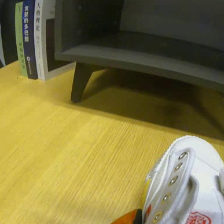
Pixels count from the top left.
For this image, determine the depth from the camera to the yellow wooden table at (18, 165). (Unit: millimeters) 233 mm
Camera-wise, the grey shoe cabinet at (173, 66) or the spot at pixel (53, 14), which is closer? the grey shoe cabinet at (173, 66)
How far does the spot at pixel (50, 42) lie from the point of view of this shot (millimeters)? 383 mm
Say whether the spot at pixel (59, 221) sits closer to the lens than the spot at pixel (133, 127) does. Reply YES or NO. YES
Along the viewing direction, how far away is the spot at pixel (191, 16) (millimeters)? 379 mm
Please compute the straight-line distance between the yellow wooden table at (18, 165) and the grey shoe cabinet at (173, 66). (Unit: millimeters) 261 mm
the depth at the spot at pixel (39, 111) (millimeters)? 335 mm
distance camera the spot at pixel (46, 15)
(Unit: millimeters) 331 mm
